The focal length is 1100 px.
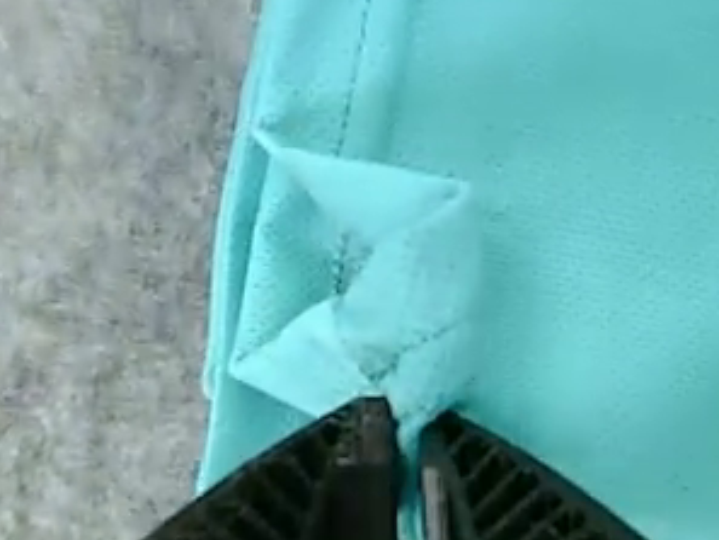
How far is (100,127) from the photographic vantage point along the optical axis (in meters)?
0.162

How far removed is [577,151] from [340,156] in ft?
0.103

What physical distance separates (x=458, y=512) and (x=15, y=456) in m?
0.098

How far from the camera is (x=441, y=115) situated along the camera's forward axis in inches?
5.67

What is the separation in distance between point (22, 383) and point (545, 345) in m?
0.085

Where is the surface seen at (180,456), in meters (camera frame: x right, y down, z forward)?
(-0.029, 0.030, 0.182)

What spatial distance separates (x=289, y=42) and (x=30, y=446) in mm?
84

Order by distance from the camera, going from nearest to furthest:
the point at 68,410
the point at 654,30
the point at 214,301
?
the point at 654,30, the point at 214,301, the point at 68,410

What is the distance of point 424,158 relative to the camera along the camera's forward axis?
5.75 inches

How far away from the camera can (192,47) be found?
0.157 metres

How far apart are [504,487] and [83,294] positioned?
8.5cm

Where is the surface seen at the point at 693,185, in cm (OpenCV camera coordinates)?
(4.4, -1.1, 14.2)

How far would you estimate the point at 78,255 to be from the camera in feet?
0.559

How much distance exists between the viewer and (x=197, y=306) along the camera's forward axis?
0.562ft

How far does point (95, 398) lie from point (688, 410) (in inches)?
3.64

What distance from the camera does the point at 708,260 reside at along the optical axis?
0.469 feet

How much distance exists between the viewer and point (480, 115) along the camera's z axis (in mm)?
143

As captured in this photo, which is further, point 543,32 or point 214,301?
point 214,301

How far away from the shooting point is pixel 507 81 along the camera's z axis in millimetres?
142

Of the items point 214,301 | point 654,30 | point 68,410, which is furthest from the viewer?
point 68,410

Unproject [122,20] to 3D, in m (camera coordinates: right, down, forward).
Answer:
(-0.033, -0.035, 0.156)

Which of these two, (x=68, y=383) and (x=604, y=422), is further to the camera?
(x=68, y=383)

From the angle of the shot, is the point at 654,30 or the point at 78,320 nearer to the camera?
the point at 654,30
